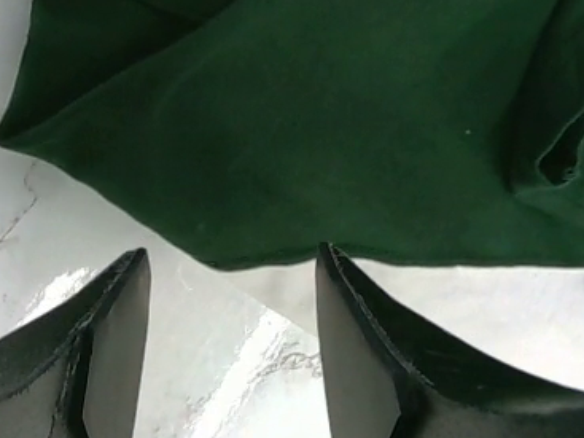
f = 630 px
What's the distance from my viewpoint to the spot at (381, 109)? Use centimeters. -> 18.9
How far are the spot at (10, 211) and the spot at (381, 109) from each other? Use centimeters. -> 11.0
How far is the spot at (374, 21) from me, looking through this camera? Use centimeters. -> 17.9
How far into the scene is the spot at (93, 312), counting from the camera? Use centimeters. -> 10.1
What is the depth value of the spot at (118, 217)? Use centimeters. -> 17.3
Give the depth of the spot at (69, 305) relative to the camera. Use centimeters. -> 10.5
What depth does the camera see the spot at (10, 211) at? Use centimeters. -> 15.8
